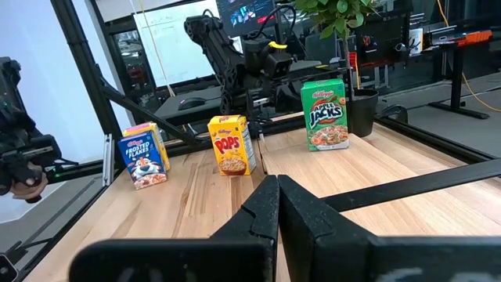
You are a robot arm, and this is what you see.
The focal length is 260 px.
Query: To get to the green box at pixel (322, 93), does the yellow box at pixel (232, 143) need to travel up or down in the frame?
Result: up
Query: which way does the yellow box at pixel (232, 143) need to move to get to the green box at pixel (322, 93)? left or right?
Result: right
